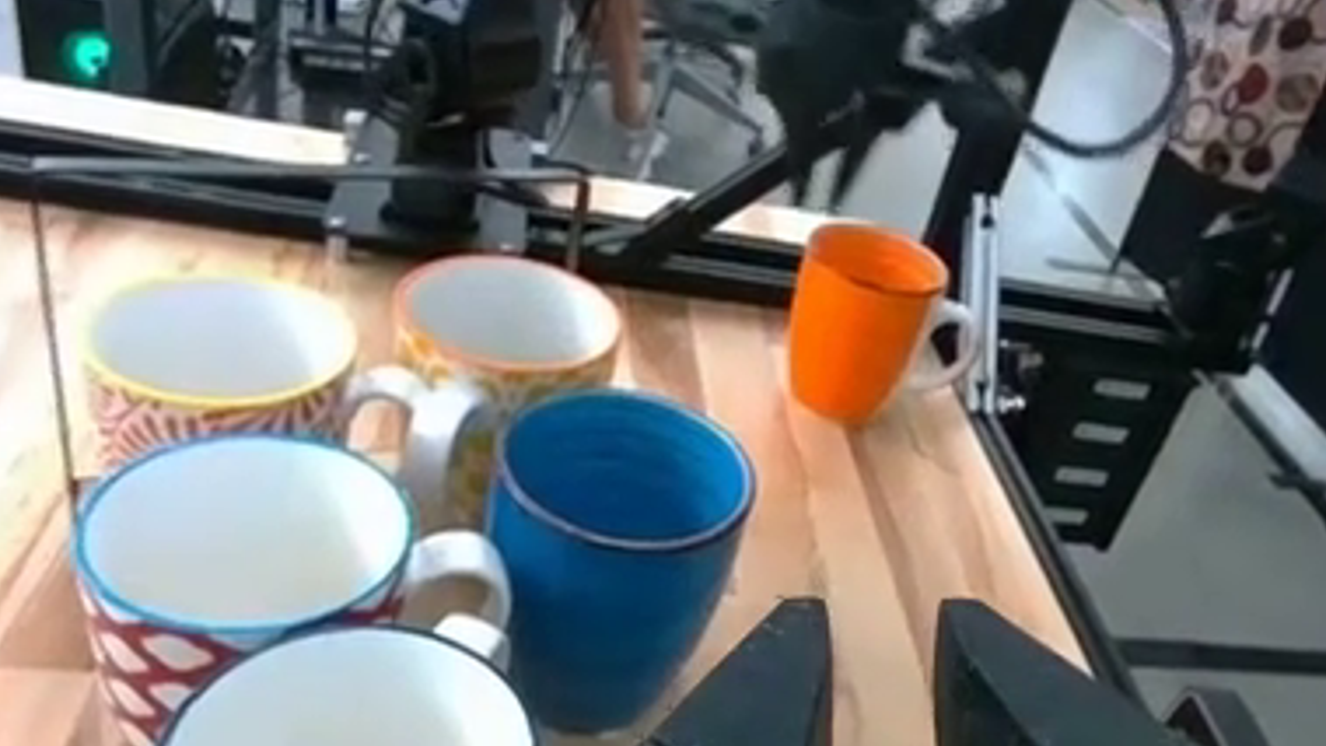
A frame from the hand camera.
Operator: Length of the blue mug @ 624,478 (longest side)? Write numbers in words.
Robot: Twelve centimetres.
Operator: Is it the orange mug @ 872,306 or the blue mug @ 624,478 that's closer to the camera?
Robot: The blue mug.
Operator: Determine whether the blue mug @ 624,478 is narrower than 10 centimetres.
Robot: Yes.
